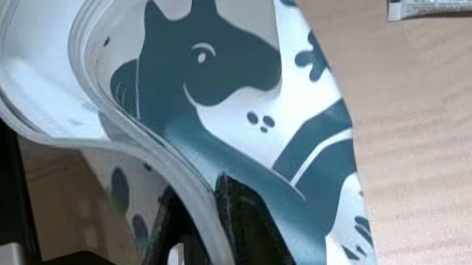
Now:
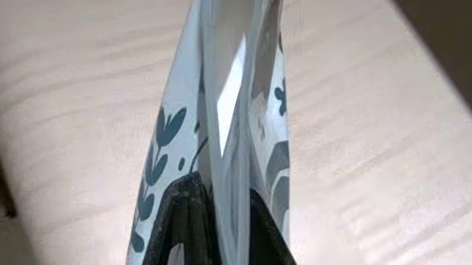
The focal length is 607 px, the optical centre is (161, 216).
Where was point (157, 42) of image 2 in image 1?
[371, 133]
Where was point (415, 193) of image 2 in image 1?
out of view
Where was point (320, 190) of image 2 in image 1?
out of view
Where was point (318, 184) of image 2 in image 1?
out of view
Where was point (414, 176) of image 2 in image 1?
out of view
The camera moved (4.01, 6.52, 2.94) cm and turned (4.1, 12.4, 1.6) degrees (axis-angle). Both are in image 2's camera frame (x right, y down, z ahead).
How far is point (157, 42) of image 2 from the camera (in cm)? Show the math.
Match in image 1: (371, 133)
Lens distortion: small
With the camera's turn undone = (371, 133) rotated by (-4.1, -12.4, -1.6) degrees = (230, 176)
Parallax in y = 176 - 42 = 134 px
Pixels from centre = 176 - 216 = -40 px
Depth = (focal length * move down - pixels from centre * move ahead) / parallax = (607 * 6.52 - (-40) * 2.94) / 134 = (3957.64 - (-117.6)) / 134 = 4075.24 / 134 = 30.4 cm
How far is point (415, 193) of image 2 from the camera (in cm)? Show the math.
Match in image 1: out of view, so can't triangulate
Estimated depth ~ 26.8 cm
